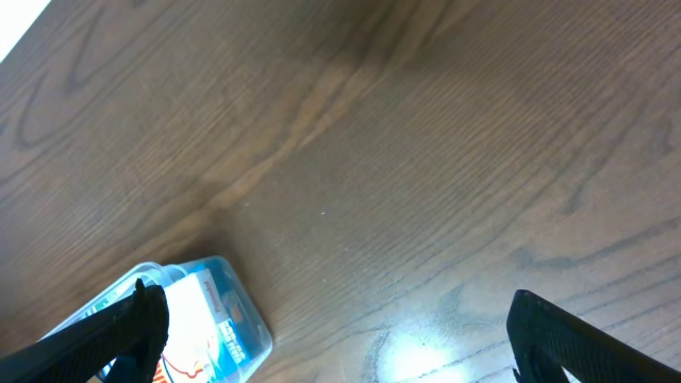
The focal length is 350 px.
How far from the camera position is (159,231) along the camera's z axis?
0.374 m

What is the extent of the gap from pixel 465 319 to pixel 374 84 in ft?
0.709

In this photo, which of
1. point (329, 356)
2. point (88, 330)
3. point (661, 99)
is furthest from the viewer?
point (329, 356)

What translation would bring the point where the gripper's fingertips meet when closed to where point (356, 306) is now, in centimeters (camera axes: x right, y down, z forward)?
(1.8, 7.2, 21.9)

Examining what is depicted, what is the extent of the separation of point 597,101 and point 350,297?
254 mm

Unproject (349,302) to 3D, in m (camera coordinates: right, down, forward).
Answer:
(0.011, 0.103, 0.316)

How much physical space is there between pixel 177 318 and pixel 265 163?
0.161m

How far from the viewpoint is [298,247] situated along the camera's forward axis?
329 mm

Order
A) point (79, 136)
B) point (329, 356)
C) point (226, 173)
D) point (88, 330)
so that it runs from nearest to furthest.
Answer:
1. point (88, 330)
2. point (329, 356)
3. point (226, 173)
4. point (79, 136)

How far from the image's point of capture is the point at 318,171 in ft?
1.056

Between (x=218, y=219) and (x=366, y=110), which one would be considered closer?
(x=366, y=110)

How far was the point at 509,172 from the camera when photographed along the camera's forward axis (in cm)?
27.7

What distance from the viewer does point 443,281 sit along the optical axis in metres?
0.293

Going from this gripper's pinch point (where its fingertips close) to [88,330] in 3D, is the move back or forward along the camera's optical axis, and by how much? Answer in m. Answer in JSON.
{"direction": "back", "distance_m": 0.027}

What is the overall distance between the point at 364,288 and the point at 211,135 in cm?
21.5

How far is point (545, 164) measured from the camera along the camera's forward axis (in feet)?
0.883

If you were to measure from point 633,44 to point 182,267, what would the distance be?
1.299 feet

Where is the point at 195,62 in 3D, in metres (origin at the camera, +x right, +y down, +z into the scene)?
(-0.148, -0.133, 0.357)

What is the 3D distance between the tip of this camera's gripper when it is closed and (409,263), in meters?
0.216

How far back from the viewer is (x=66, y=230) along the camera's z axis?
1.354ft

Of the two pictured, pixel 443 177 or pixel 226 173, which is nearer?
pixel 443 177

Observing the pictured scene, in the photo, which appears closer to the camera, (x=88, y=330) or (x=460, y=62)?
(x=88, y=330)

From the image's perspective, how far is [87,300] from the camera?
405mm

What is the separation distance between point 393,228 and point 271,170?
128 mm

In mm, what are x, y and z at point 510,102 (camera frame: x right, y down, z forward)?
(139, -70, 275)

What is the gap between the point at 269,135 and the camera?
1.099 feet

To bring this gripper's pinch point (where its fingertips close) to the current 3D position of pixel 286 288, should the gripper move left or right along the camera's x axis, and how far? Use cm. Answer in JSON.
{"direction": "left", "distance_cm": 4.8}
